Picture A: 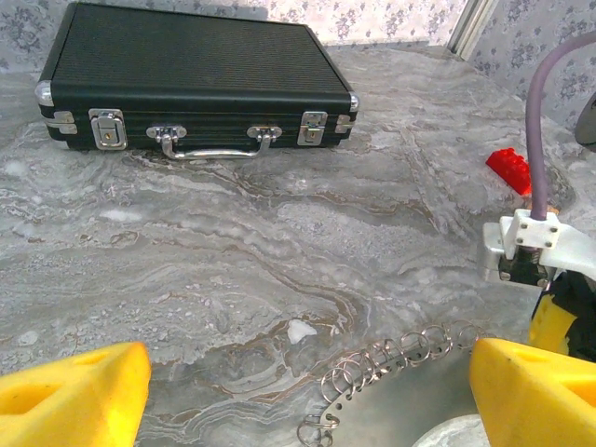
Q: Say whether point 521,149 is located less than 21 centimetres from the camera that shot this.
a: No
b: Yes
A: a
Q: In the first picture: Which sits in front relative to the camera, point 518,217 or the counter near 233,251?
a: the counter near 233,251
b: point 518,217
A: b
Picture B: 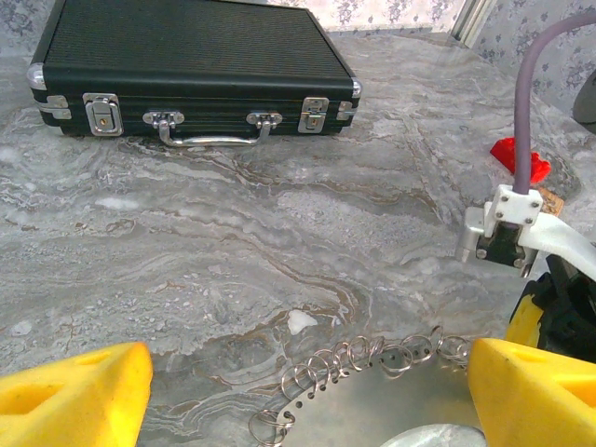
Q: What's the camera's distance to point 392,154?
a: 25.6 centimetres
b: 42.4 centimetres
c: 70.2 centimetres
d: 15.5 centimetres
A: b
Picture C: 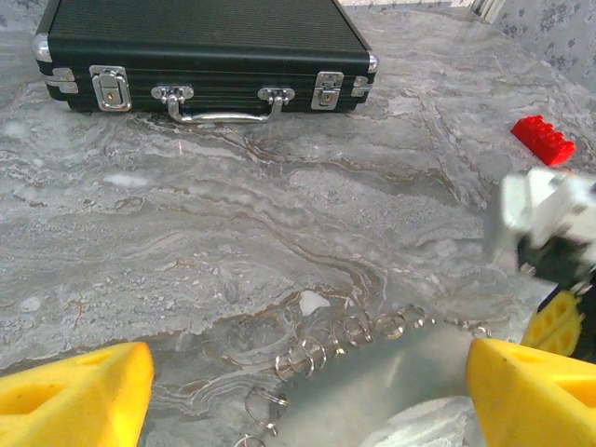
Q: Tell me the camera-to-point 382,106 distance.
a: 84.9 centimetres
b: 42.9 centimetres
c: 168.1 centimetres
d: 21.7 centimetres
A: b
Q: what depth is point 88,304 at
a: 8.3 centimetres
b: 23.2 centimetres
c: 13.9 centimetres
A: b
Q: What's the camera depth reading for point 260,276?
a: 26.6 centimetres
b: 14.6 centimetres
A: a
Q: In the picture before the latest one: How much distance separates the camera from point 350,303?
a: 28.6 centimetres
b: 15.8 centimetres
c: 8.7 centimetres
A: a
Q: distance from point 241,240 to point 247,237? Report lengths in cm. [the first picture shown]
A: 0.7 centimetres
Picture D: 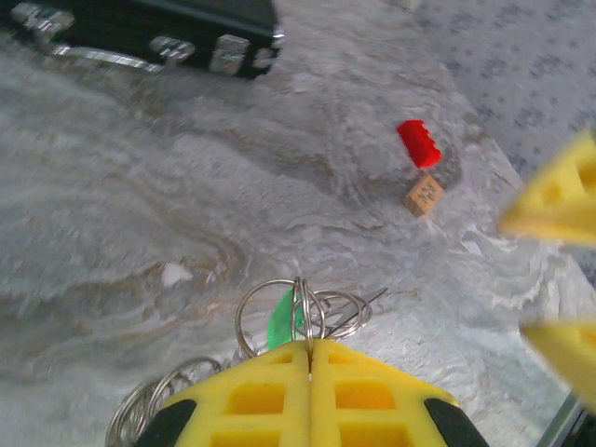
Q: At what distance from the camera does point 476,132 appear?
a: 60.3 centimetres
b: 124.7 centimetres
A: a
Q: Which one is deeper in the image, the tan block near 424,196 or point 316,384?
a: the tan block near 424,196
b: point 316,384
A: a
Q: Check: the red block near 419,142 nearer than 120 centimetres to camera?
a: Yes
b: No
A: a
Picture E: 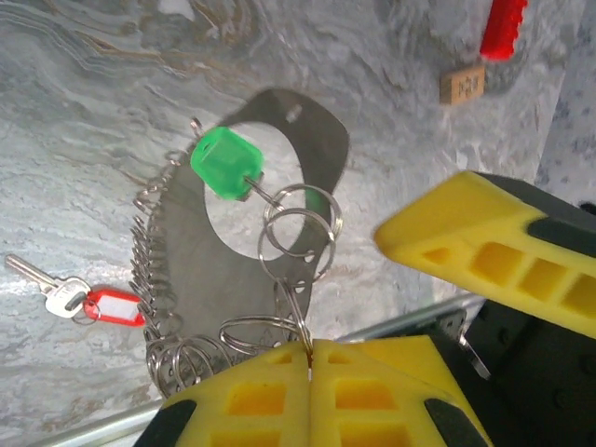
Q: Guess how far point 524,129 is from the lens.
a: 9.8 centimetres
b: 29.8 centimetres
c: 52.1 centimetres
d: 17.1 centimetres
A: c
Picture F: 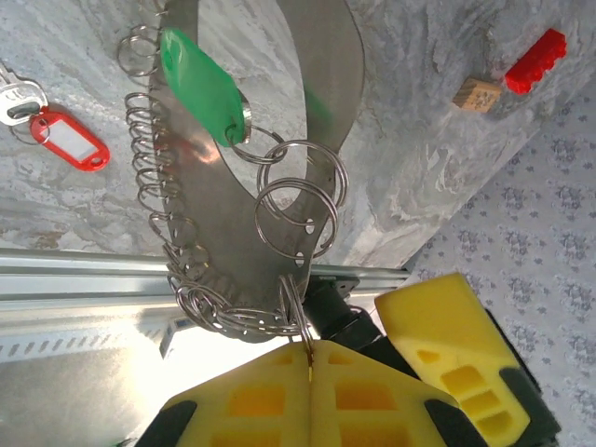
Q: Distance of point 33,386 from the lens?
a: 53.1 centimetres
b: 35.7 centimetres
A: b
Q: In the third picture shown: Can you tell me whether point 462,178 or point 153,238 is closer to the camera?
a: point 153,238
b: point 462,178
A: a
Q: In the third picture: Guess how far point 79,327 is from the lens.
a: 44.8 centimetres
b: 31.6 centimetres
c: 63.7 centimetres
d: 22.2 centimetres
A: d
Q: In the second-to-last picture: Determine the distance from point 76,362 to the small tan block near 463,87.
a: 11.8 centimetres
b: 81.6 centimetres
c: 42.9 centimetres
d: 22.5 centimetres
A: c
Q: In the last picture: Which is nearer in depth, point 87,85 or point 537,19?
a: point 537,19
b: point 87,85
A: b
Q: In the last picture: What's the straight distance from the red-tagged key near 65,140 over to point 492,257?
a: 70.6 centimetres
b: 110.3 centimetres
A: a
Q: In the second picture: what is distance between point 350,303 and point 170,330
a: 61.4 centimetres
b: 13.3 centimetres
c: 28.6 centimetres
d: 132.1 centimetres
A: b
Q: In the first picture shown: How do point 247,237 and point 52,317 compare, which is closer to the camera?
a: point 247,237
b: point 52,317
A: b
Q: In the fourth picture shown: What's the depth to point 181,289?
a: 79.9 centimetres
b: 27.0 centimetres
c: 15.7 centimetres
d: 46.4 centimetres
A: b
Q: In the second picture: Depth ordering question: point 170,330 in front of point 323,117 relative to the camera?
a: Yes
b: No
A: a
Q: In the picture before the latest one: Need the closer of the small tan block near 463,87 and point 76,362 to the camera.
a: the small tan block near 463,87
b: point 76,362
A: b
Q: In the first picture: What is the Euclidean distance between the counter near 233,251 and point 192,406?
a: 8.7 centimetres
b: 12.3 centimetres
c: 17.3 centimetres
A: b
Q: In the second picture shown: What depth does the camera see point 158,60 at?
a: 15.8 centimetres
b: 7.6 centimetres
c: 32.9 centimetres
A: c
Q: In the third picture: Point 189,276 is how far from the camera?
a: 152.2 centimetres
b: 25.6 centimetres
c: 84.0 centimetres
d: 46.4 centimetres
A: b
